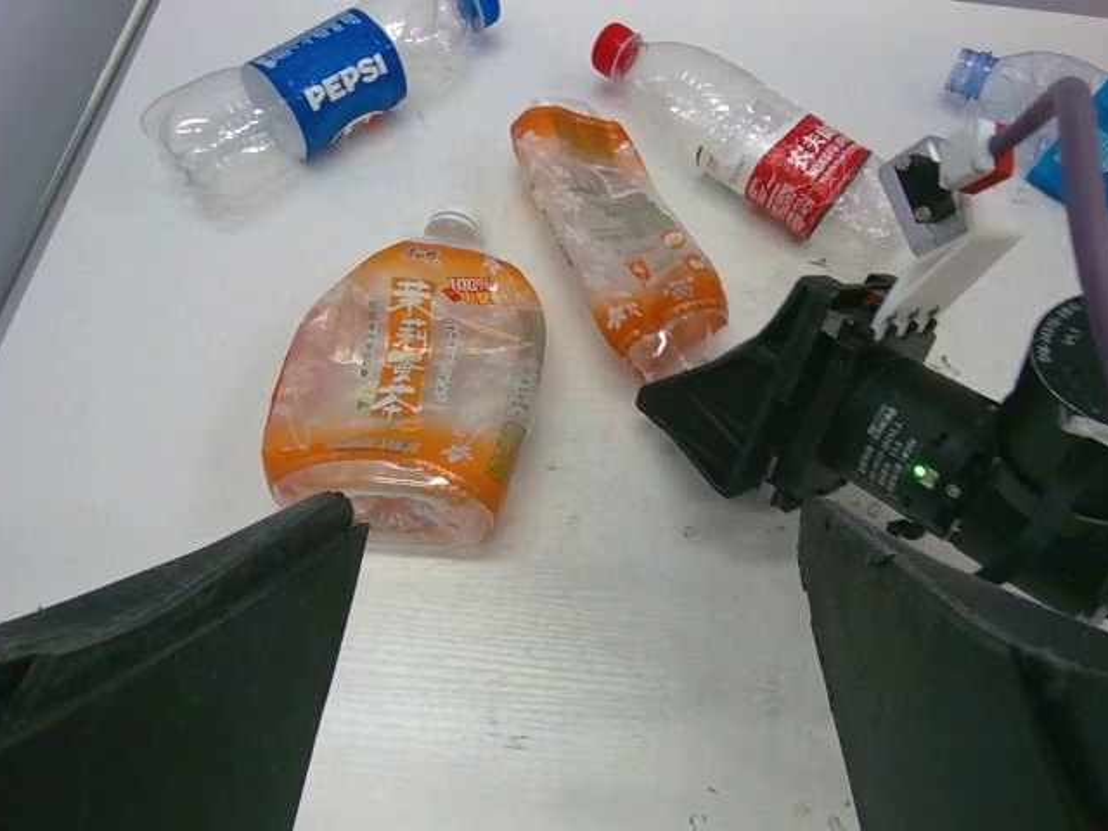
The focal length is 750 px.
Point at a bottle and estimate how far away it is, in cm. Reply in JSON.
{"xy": [412, 364], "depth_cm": 35.2}
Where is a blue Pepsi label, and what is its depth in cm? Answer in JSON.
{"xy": [336, 73], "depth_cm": 42.6}
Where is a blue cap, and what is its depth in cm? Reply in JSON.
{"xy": [968, 77], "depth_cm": 51.0}
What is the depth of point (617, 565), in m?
0.364
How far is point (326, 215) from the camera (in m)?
0.443
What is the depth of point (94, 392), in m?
0.381
